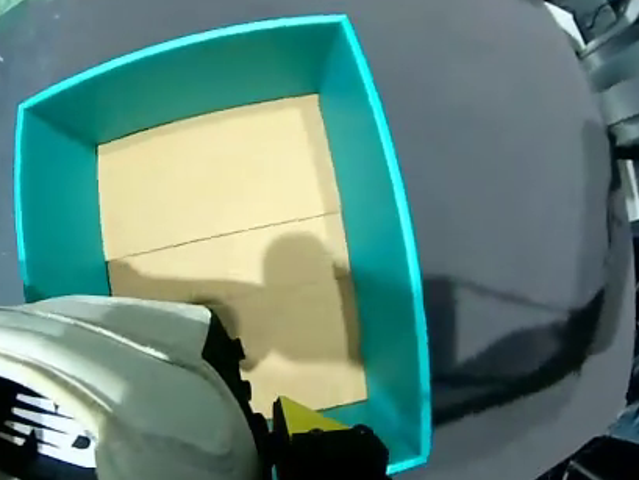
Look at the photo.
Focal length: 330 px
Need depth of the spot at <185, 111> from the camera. 32.6 centimetres
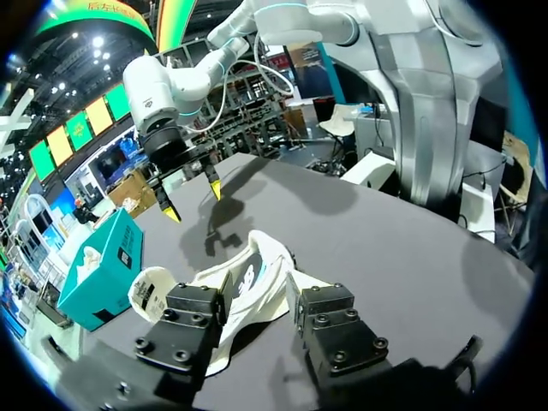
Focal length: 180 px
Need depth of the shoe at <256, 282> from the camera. 20.8 centimetres
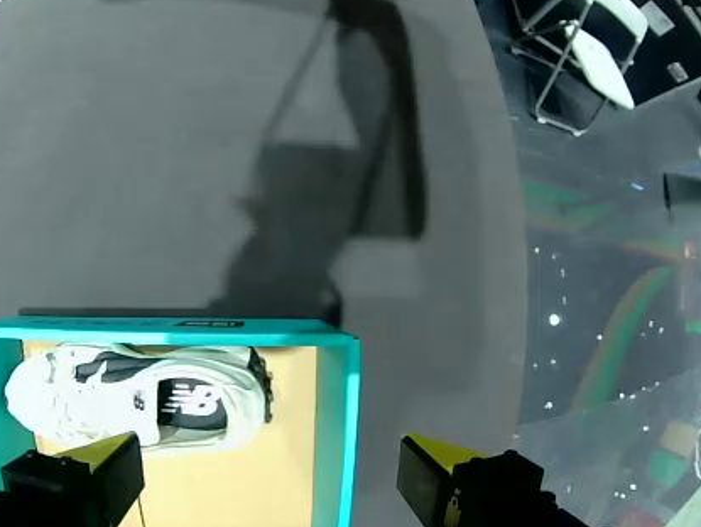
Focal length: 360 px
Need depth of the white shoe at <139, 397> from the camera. 23.5 centimetres
